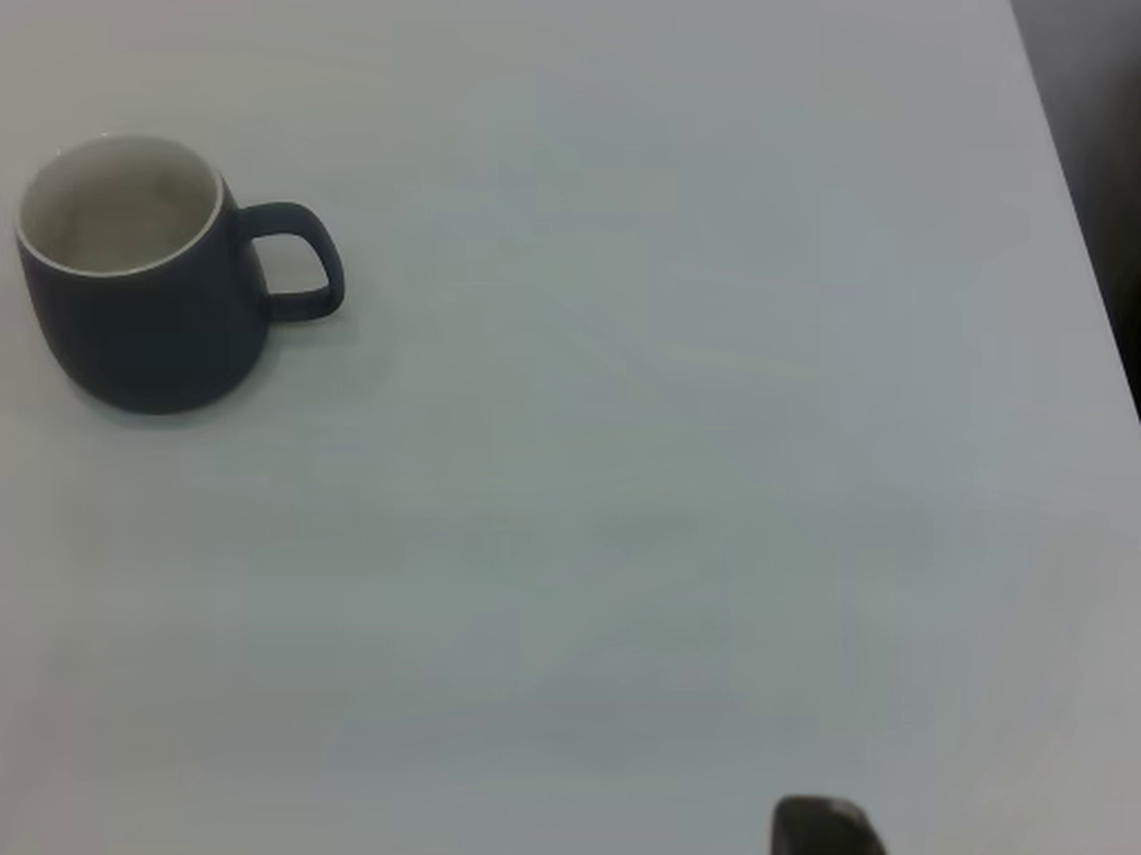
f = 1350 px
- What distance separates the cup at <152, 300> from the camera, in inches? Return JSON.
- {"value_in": 20.5}
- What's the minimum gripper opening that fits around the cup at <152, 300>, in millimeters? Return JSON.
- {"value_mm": 98}
